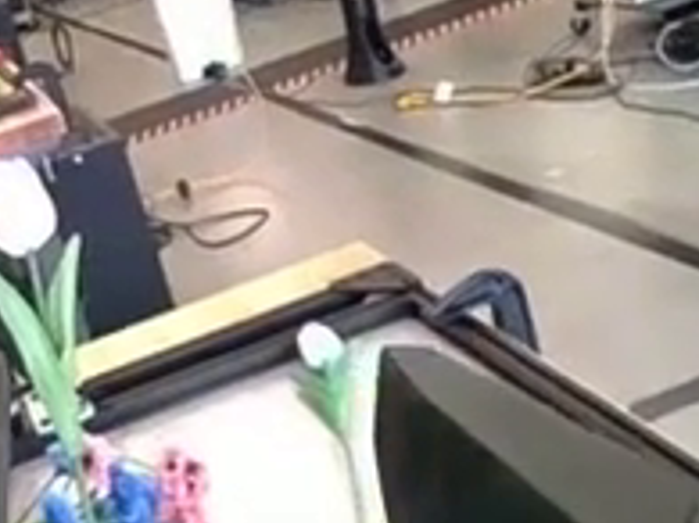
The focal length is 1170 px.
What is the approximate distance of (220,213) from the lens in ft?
13.169

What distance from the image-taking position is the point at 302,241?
3.672 m

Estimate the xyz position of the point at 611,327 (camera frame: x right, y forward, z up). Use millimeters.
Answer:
(560, 2828, -145)

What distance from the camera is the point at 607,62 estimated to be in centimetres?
447.9

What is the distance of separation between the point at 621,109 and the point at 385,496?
4.161 meters

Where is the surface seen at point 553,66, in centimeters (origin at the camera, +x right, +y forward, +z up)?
(71.9, 456.1, 72.4)

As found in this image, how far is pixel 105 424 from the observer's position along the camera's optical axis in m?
0.946

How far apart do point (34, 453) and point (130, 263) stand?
6.763 feet

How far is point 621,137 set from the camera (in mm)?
3908

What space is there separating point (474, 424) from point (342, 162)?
4192 mm

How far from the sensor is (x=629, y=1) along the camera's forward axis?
4633mm

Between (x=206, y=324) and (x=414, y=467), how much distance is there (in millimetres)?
1016

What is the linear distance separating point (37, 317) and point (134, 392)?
465 mm

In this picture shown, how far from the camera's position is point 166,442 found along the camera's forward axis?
0.906 m

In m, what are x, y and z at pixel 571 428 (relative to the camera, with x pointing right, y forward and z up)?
(0.016, 0.092, -0.012)

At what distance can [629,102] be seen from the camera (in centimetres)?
416.2

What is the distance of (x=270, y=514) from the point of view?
79.6 centimetres

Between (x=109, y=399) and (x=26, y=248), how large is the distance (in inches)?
18.06
